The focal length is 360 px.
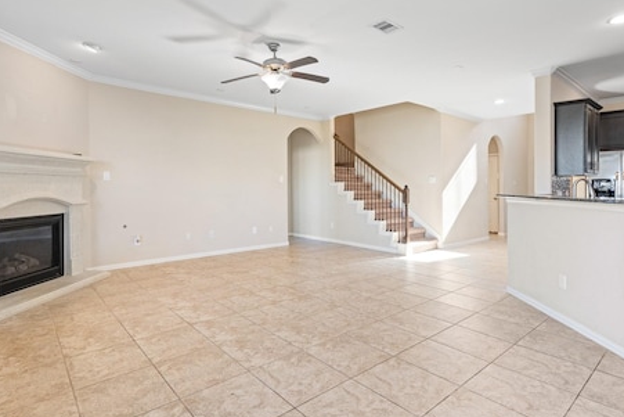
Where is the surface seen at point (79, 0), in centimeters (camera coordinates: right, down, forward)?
(-205, -183, 296)

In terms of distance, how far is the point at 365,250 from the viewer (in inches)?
299

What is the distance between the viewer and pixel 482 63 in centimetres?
484

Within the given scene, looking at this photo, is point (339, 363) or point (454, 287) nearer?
point (339, 363)

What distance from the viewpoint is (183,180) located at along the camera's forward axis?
6146mm

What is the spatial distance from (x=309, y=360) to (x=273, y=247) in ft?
16.2

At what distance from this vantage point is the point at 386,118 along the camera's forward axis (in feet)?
28.2

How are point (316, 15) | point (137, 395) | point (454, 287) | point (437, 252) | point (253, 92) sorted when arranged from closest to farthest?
point (137, 395) < point (316, 15) < point (454, 287) < point (253, 92) < point (437, 252)

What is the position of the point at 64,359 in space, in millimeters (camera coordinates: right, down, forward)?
(-1897, 1148, 2644)

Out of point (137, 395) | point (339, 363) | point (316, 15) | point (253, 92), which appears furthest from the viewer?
point (253, 92)

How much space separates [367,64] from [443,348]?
348cm

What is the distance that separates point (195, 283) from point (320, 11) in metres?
3.60

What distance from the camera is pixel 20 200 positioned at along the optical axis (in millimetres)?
3850

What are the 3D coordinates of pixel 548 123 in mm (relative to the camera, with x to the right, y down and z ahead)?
(3091, -1126, 5021)

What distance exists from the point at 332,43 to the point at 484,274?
4010 millimetres

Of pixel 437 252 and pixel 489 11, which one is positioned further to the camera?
pixel 437 252

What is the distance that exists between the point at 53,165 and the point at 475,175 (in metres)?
8.23

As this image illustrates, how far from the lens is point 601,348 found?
10.5ft

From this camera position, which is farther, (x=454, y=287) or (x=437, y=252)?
(x=437, y=252)

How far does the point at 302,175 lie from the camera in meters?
9.11

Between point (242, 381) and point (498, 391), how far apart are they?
5.41 ft

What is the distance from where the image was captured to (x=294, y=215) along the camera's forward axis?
940 cm

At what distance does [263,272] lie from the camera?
5.48m
